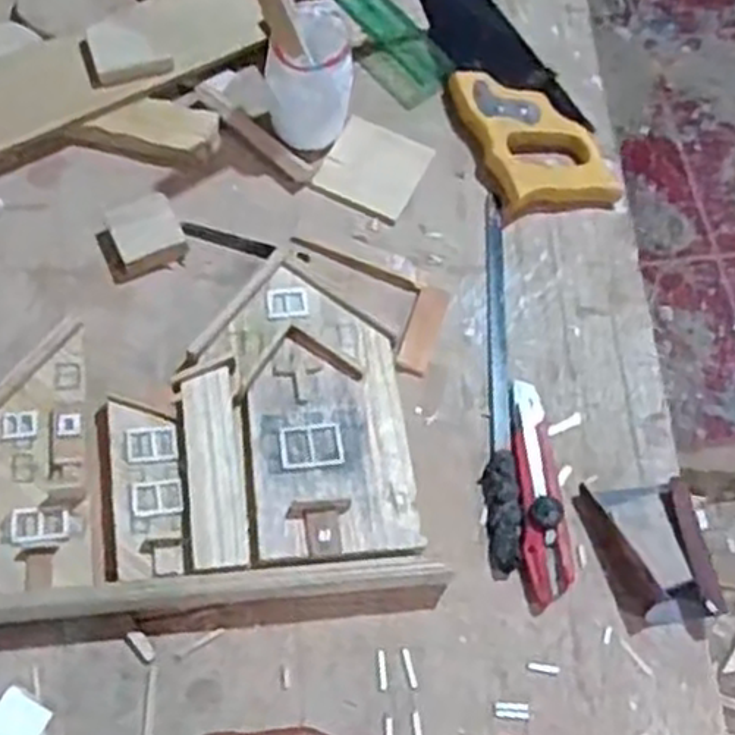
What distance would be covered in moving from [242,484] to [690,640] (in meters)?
0.328

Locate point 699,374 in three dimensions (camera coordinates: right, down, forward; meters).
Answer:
(0.491, 0.012, 1.446)

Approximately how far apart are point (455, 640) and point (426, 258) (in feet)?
0.991

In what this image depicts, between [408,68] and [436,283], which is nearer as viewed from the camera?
[436,283]

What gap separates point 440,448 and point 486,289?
144 millimetres

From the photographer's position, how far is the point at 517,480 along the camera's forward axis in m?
0.695

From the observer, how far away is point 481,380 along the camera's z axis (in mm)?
737

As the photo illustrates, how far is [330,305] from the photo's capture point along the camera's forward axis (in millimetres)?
737

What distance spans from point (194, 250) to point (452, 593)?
1.080 ft

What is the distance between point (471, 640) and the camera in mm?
653

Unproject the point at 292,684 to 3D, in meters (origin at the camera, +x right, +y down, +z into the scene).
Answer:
(-0.050, 0.210, 0.627)

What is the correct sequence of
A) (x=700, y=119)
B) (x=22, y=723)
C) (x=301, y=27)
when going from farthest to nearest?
(x=700, y=119) > (x=301, y=27) > (x=22, y=723)

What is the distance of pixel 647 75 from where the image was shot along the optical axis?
5.627 feet

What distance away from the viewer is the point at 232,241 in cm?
76.7

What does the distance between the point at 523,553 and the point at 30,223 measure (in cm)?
45.3

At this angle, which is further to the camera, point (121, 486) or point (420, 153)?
point (420, 153)

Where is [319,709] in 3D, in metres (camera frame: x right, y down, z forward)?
(-0.032, 0.225, 0.620)

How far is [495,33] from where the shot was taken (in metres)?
0.896

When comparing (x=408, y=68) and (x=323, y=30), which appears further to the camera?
(x=408, y=68)

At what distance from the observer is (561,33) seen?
0.910 metres

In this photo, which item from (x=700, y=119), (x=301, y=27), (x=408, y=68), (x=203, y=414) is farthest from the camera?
(x=700, y=119)

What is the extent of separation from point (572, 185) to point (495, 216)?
2.67 inches

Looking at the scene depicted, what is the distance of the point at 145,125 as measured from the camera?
791mm
